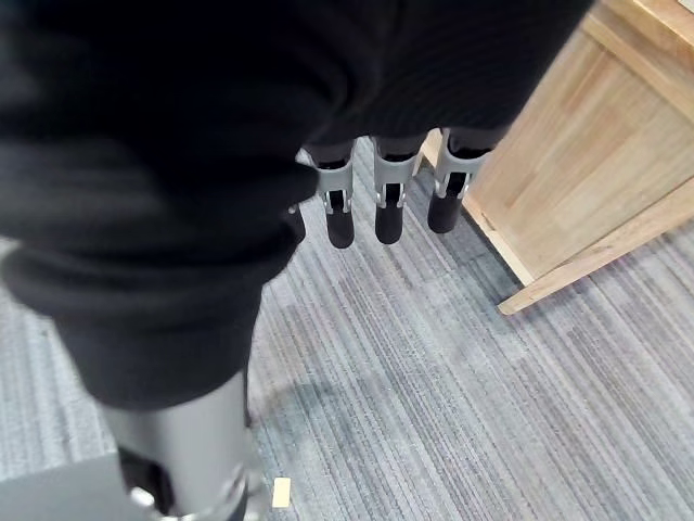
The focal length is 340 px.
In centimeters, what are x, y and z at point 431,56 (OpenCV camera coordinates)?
(1.5, -3.2, 5.0)

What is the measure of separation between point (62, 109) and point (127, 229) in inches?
0.57

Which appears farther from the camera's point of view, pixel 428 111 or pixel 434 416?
pixel 434 416

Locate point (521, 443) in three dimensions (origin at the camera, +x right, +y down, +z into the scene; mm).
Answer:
(323, 282, 583)

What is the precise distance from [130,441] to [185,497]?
1.8cm

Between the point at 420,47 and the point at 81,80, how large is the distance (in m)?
0.04

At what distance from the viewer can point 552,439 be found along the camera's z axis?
58.2cm

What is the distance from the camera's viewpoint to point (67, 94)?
38mm

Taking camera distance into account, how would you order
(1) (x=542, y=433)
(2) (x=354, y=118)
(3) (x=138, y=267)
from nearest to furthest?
1. (3) (x=138, y=267)
2. (2) (x=354, y=118)
3. (1) (x=542, y=433)

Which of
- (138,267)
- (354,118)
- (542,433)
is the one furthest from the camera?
(542,433)

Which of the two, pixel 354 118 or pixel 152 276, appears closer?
pixel 152 276

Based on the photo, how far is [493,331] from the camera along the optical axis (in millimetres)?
649

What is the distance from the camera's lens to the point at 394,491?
57.0 centimetres

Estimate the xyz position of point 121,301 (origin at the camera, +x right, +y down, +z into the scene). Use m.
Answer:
(-0.026, 0.003, 0.042)

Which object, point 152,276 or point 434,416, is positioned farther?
point 434,416

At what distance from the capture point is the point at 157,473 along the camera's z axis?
6.6 cm

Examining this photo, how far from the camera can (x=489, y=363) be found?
2.071 ft

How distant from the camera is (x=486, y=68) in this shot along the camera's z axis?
0.06 metres

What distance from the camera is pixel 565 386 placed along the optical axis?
1.997 ft

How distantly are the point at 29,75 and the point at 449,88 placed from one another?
57mm

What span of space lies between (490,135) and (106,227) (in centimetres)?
8.3

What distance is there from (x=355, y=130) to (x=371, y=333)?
1.995 ft

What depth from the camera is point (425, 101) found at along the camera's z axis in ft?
0.20
